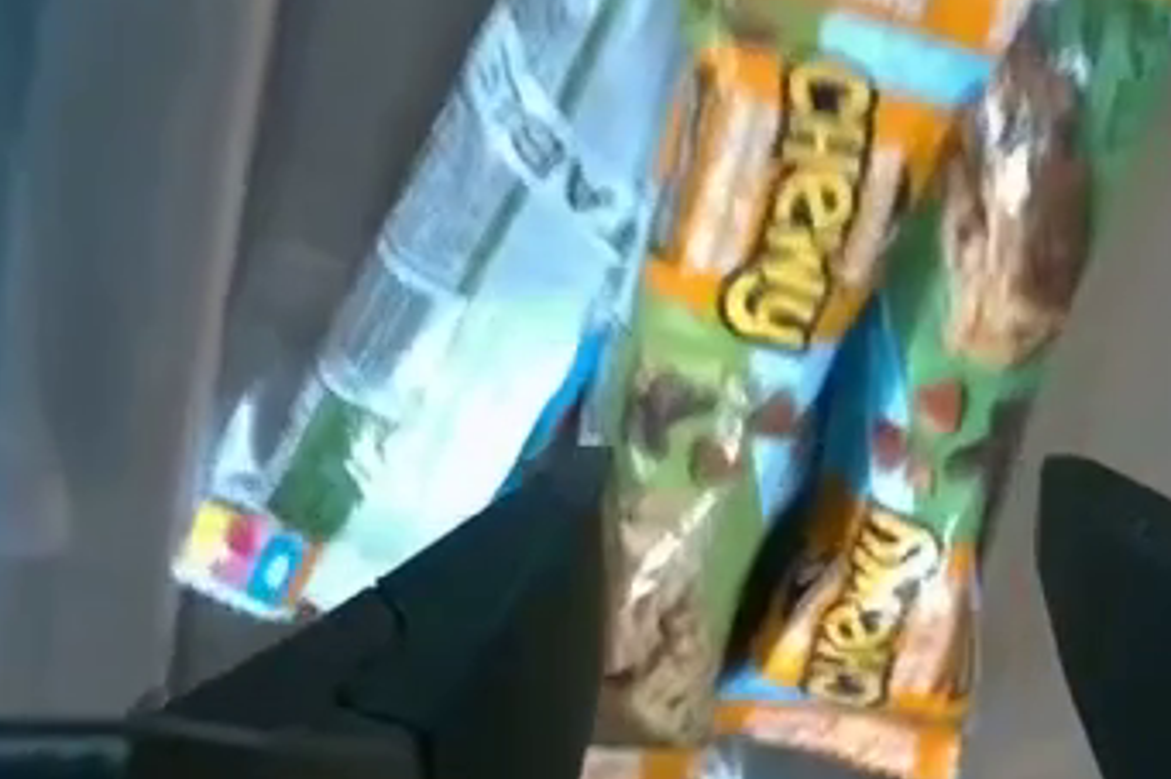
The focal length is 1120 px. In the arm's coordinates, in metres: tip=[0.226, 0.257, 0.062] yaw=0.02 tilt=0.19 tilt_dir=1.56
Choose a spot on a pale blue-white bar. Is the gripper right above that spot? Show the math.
Pale blue-white bar: at (472, 245)
Spot straight below the gripper: (825, 416)
Offset right in the image ≈ -0.048 m
Offset up in the image ≈ 0.022 m
Image right, in the arm's axes = (cos(yaw), sin(yaw)) = (cos(0.02), sin(0.02)) = (1.000, 0.020)
Image up, in the arm's axes = (-sin(yaw), cos(yaw)) = (-0.020, 1.000)
Move = offset right × image right + offset up × image up = -0.048 × (1.000, 0.020) + 0.022 × (-0.020, 1.000) = (-0.048, 0.021) m
Target = tip + move = (0.226, 0.257) + (-0.048, 0.021) = (0.178, 0.278) m
Distance to move = √((-0.048)² + 0.021²) = 0.052 m
Lined up (within 0.02 m)? 0.052 ≥ 0.02, so no
